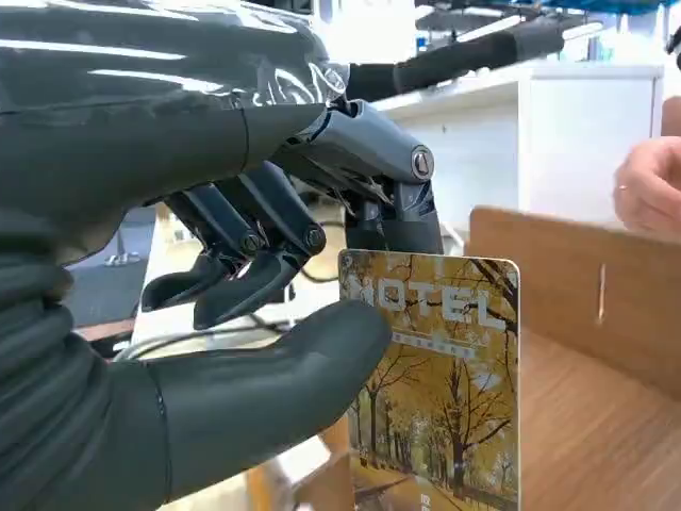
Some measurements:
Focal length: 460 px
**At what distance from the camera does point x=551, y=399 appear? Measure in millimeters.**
The camera is 185 millimeters from point x=551, y=399.

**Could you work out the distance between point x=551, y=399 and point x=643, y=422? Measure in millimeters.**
Estimated: 36 millimeters.

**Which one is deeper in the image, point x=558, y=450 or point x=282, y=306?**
It's point x=282, y=306.

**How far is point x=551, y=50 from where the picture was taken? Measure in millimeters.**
It's about 466 millimeters away.

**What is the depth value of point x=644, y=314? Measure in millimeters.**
I'd say 175 millimeters.

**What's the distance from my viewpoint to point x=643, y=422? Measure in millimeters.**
Roughly 157 millimeters.

